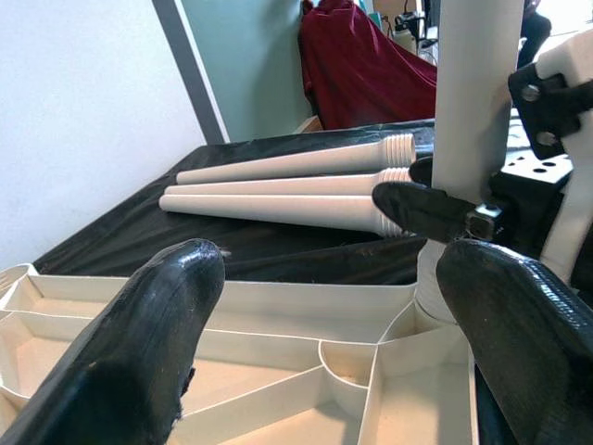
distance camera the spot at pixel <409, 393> 0.226 metres
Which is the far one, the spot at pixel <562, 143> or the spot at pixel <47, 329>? The spot at pixel <47, 329>
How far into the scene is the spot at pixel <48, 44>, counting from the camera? 0.591 metres
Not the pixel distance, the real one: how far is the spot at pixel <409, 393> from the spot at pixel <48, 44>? 0.724 metres
